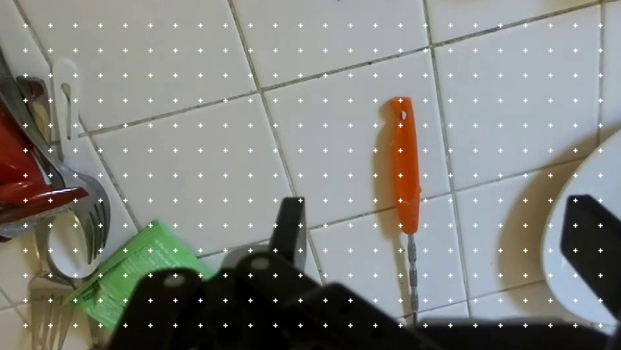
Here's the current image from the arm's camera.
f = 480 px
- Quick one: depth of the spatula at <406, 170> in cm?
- Approx. 32.2 cm
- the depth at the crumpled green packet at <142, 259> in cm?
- Approx. 34.0 cm
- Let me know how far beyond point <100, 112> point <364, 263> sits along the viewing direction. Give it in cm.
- Approx. 6.7 cm
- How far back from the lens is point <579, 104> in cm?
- Approx. 31.6 cm
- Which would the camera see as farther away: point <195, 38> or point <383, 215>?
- Point <383, 215>
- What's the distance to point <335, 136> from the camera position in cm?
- Approx. 32.1 cm
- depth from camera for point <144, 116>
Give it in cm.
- Approx. 31.0 cm
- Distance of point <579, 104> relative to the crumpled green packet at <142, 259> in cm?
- Approx. 31.8 cm
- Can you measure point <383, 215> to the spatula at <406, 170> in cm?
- Approx. 4.7 cm
